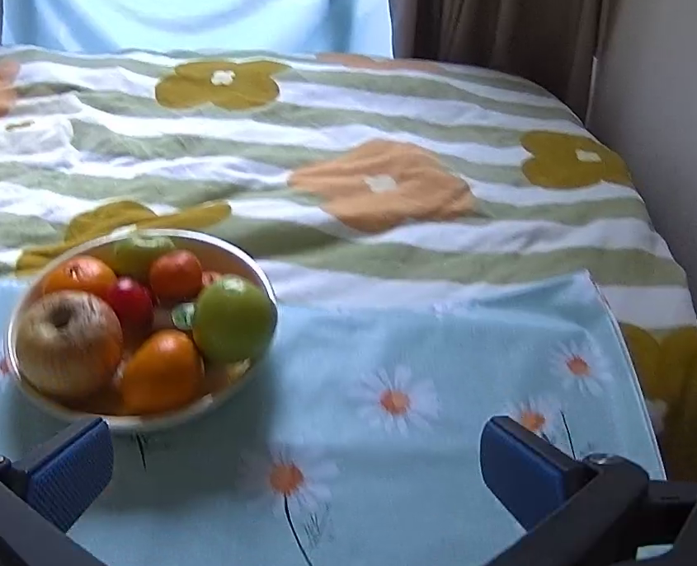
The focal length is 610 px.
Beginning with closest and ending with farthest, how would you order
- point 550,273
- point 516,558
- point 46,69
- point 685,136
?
1. point 516,558
2. point 550,273
3. point 685,136
4. point 46,69

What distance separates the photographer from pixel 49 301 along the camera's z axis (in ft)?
1.223

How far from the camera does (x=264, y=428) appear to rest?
39.8 centimetres

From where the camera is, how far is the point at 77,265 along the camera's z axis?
1.395 ft

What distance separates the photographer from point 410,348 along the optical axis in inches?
18.28

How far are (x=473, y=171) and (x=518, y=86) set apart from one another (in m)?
0.479

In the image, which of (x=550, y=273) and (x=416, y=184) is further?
(x=416, y=184)

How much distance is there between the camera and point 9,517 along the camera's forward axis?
0.069 metres

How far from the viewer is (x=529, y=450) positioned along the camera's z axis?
113mm

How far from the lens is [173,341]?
372mm

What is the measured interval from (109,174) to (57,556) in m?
1.004

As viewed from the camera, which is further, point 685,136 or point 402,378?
point 685,136

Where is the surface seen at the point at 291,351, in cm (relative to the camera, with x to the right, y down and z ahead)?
(-4.2, 5.1, 45.3)

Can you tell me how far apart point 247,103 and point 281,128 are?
108 millimetres

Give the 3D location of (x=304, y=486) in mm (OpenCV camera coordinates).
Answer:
(-26, 127, 368)

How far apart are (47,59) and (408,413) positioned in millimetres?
1260

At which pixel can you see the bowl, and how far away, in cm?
(213,383), 39.1 cm

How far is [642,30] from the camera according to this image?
1170 mm
